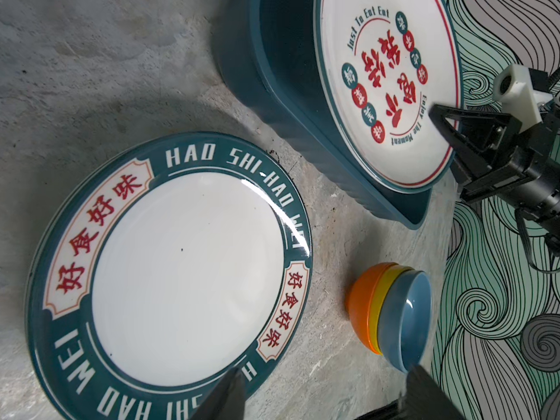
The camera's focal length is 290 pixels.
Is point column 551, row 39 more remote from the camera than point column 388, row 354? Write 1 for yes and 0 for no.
1
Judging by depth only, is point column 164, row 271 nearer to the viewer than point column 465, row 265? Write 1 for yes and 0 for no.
1
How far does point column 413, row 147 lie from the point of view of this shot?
It's about 26.8 cm away.
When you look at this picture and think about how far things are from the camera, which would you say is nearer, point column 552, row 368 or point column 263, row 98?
Point column 263, row 98, I think.
